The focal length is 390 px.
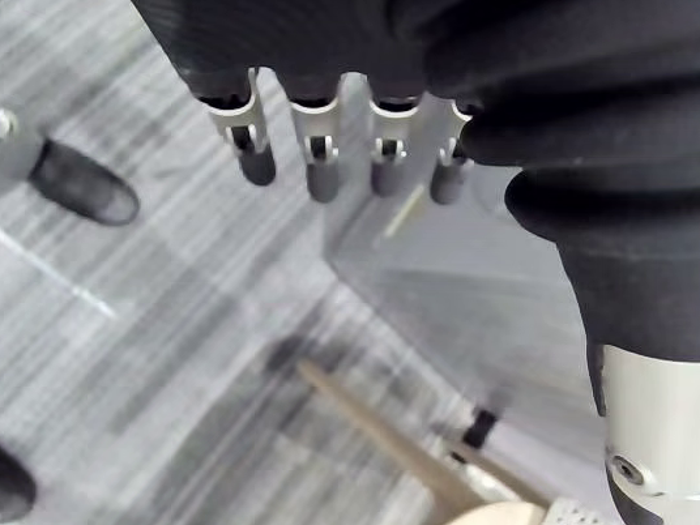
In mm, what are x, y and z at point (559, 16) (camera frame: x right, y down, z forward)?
(22, -26, 43)

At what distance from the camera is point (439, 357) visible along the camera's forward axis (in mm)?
707

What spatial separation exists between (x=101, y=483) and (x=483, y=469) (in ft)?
2.080

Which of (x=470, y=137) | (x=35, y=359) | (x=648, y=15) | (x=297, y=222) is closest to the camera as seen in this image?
(x=648, y=15)

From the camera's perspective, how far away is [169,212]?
55.7 cm

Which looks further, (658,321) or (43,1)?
(43,1)

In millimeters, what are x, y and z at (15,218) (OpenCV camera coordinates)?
(-406, -52, 480)

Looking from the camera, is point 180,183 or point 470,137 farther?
point 180,183

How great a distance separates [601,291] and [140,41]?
64.3 cm

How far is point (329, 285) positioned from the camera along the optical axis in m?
0.679

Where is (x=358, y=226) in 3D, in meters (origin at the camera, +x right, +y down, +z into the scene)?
(0.014, -0.059, 0.657)

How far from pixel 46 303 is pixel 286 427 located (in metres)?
0.390

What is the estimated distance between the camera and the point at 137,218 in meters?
0.540

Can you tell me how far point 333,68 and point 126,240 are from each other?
1.776 feet

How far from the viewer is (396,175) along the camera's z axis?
0.155 m

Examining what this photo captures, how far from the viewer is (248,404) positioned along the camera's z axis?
61.6 cm

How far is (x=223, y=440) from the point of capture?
0.598m

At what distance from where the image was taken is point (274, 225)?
0.629m

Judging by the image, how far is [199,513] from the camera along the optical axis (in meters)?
0.583

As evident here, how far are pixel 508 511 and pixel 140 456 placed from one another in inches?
19.75

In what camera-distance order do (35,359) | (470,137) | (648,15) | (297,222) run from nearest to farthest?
(648,15), (470,137), (35,359), (297,222)

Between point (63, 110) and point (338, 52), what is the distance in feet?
1.875

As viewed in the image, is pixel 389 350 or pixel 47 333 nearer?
pixel 47 333
